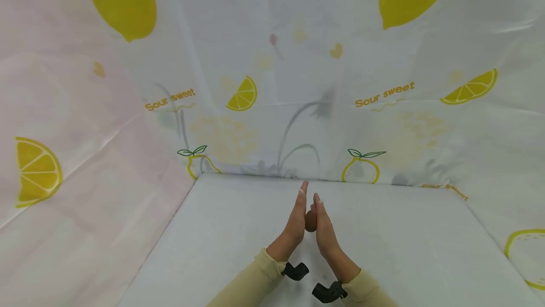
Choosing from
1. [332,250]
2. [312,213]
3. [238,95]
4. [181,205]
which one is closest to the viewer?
[332,250]

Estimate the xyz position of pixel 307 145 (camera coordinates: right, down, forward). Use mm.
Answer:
(99, -29, 668)

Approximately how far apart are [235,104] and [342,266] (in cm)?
50.9

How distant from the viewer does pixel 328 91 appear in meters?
0.537

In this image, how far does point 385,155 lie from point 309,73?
0.399 m

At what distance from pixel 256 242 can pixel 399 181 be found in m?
0.552

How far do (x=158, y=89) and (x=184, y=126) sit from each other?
0.150 m

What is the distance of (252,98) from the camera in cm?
56.0

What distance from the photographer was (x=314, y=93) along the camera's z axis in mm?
539

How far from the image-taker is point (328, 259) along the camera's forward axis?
16.50 inches

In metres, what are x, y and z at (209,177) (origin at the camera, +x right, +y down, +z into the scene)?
(-0.282, 0.107, 0.823)

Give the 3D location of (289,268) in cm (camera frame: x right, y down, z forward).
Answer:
(2.4, 27.2, 42.8)

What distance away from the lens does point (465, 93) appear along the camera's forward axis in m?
0.521

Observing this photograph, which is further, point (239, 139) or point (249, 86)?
point (239, 139)

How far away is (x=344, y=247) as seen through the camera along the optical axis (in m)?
0.566

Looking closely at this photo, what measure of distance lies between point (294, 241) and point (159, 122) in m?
0.546

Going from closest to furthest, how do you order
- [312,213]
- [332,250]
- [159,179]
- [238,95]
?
[332,250], [312,213], [238,95], [159,179]

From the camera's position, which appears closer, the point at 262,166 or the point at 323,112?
the point at 323,112

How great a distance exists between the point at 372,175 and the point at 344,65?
45.0 cm

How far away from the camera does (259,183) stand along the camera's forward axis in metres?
0.802

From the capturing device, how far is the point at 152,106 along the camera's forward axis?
23.52 inches

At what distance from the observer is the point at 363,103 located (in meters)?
0.530

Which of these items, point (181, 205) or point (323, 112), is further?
point (181, 205)
